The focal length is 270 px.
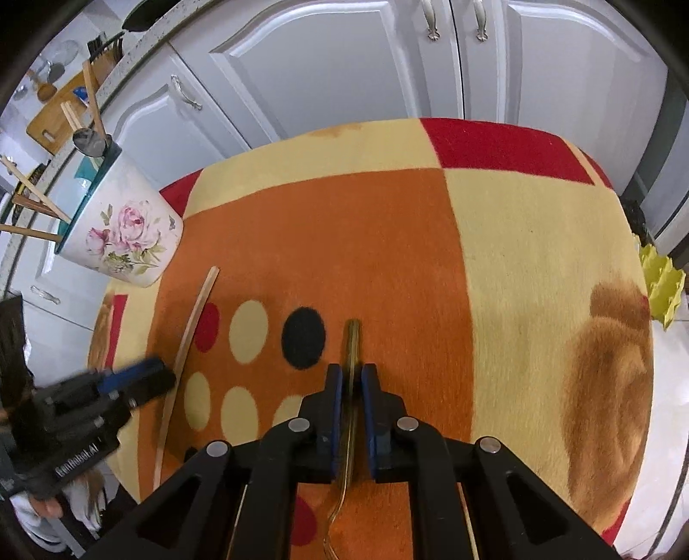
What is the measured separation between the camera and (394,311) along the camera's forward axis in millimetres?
134

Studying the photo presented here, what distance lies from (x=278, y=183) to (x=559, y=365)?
232 mm

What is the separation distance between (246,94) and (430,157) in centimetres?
41.9

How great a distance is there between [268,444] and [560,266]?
160 mm

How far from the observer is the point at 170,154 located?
19.08 inches

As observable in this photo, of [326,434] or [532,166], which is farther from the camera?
[532,166]

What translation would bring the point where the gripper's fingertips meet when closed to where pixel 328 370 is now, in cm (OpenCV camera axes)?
(-0.9, -0.8, -1.5)

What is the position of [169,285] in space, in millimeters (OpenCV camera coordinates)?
(-166, -19, 207)

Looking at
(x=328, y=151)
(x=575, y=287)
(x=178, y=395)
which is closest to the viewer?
(x=575, y=287)

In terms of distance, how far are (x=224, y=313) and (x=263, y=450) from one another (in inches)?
4.97

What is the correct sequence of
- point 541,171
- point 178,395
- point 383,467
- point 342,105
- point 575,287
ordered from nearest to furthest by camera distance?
point 383,467
point 575,287
point 541,171
point 178,395
point 342,105

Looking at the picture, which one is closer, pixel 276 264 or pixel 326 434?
pixel 326 434

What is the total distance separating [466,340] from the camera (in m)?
0.12

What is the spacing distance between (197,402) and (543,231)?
0.25 meters

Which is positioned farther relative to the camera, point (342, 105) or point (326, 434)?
point (342, 105)

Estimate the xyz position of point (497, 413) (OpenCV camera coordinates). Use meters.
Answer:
(0.069, 0.049, 0.101)

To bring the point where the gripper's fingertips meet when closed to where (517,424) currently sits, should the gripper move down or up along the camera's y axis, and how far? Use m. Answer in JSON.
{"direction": "down", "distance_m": 0.018}

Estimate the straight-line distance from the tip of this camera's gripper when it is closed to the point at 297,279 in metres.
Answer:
0.07

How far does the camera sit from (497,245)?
0.13 m

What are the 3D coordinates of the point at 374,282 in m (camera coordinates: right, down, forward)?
(0.015, -0.012, 0.143)

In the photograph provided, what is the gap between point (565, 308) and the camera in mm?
104

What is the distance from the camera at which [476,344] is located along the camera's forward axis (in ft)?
0.38

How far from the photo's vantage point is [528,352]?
10.5cm

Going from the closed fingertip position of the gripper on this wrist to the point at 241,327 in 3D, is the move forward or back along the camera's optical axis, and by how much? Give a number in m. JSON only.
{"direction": "forward", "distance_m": 0.031}

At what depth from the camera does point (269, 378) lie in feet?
0.47

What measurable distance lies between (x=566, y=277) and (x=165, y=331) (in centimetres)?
28.9

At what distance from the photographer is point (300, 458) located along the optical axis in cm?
6.9
